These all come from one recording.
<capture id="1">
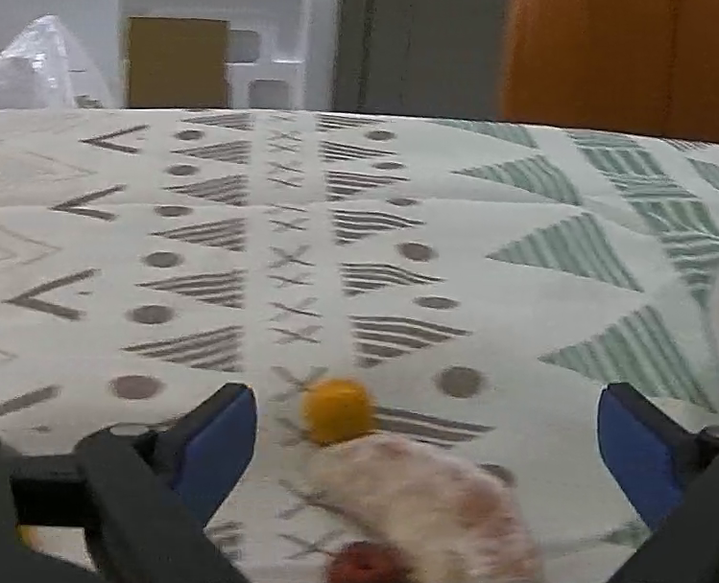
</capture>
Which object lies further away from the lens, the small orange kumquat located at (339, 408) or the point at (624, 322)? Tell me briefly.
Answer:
The farther one is the point at (624, 322).
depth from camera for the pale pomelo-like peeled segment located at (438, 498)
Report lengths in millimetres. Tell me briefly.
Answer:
223 mm.
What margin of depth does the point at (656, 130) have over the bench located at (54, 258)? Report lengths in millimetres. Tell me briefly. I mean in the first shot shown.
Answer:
It's 427 mm farther away.
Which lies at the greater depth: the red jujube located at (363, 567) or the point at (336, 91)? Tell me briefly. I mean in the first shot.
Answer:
The point at (336, 91) is farther.
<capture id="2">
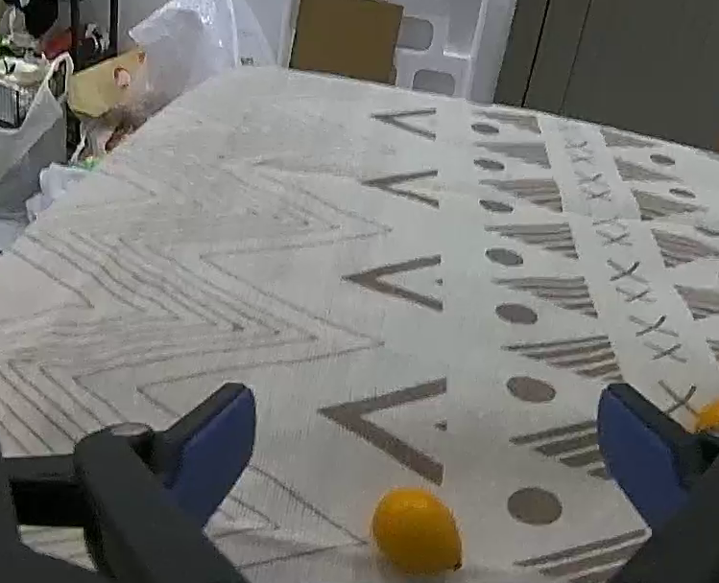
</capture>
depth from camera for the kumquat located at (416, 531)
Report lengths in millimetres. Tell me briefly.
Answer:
Around 196 mm.
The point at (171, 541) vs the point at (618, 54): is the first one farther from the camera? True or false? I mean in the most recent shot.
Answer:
False.
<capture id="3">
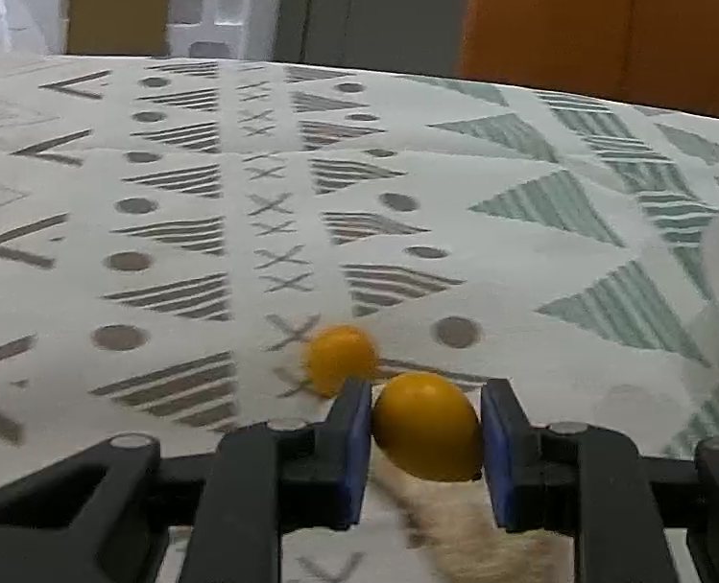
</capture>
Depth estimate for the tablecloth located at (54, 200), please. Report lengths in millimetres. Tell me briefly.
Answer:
It's about 309 mm away.
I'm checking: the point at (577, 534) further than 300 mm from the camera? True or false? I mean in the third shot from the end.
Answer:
False.
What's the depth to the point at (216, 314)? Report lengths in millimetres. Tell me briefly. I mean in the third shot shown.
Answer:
I'd estimate 260 mm.
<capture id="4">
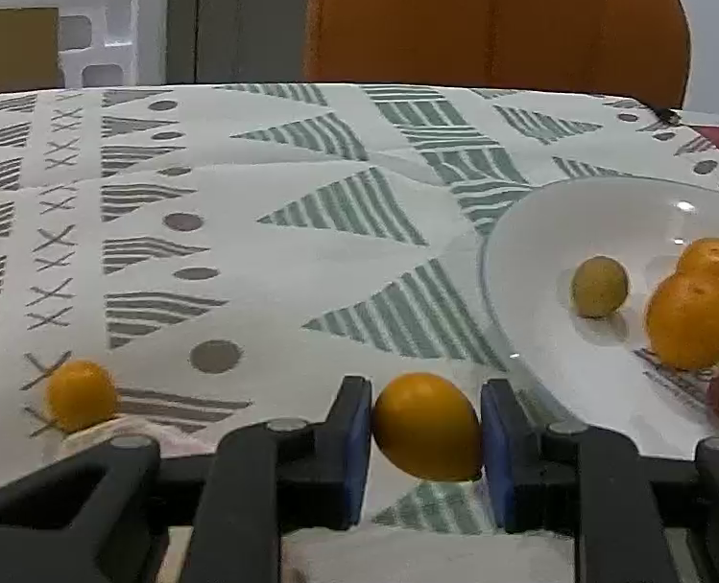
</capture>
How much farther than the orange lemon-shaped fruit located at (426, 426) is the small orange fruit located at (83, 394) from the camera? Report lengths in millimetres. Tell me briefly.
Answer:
87 mm.
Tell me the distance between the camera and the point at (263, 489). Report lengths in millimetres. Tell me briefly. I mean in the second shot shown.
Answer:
216 mm from the camera.
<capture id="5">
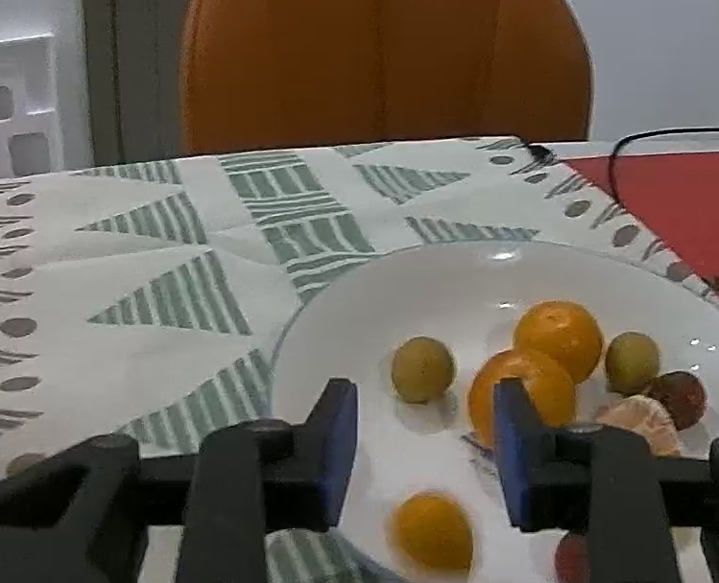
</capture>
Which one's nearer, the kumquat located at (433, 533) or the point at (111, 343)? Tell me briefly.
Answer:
That would be the kumquat located at (433, 533).
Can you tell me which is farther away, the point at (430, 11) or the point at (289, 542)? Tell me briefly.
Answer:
The point at (430, 11) is farther.
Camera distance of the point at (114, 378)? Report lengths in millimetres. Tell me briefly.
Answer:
It's roughly 294 mm from the lens.
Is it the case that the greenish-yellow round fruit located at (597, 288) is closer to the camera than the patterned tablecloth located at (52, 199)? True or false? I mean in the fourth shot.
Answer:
True.
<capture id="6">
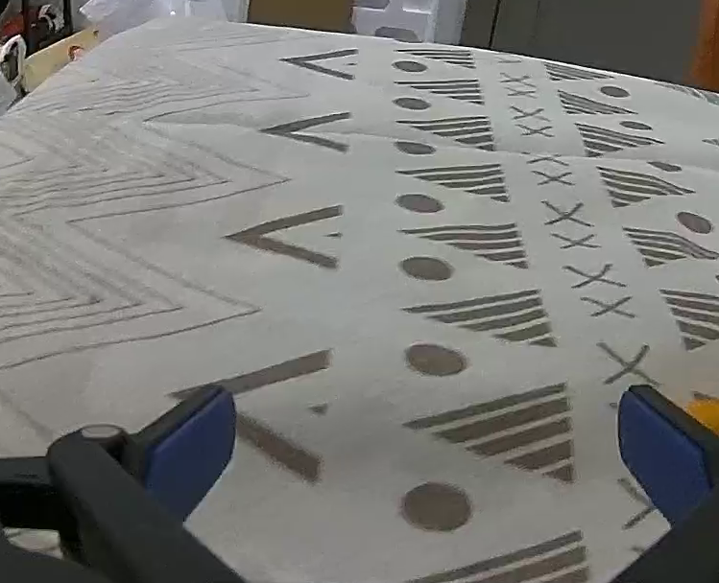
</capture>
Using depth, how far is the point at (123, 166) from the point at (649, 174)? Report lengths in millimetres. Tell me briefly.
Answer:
Roughly 244 mm.
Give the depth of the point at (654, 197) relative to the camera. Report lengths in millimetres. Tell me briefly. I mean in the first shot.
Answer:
It's roughly 419 mm from the lens.
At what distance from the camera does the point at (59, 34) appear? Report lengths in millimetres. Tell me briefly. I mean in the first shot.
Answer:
Its depth is about 1439 mm.
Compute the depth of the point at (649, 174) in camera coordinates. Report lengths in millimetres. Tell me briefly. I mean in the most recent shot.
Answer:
It's about 321 mm away.
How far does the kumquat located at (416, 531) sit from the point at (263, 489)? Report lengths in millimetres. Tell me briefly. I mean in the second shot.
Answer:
Estimated: 50 mm.
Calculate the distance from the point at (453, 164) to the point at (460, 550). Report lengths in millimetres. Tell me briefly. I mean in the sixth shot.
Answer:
Roughly 190 mm.
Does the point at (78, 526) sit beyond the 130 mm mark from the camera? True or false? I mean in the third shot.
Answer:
False.
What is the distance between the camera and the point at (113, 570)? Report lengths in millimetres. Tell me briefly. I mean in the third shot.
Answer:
Maybe 75 mm.
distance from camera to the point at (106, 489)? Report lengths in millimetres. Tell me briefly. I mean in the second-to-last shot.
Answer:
About 85 mm from the camera.
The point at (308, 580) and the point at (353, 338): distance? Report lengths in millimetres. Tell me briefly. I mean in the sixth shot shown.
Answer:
Roughly 80 mm in a straight line.
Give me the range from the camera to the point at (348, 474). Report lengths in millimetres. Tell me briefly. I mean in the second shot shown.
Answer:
Looks like 225 mm.
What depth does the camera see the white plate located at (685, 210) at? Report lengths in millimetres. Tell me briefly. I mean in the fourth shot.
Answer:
Somewhere near 331 mm.
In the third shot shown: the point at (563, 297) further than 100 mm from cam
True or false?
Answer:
True.
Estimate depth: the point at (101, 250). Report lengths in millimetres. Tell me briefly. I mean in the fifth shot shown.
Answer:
Approximately 377 mm.
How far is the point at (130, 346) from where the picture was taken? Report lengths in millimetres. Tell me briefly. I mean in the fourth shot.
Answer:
It's 255 mm away.
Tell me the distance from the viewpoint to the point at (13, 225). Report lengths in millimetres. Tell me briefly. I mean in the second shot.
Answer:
1517 mm from the camera.
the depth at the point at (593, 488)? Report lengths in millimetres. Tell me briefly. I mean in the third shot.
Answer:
Roughly 86 mm from the viewpoint.
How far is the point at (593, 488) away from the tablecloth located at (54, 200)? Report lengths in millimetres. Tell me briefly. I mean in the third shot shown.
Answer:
Close to 289 mm.
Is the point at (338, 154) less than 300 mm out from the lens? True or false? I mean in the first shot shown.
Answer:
False.
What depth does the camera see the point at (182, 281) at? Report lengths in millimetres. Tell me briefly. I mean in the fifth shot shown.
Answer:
It's roughly 357 mm from the lens.
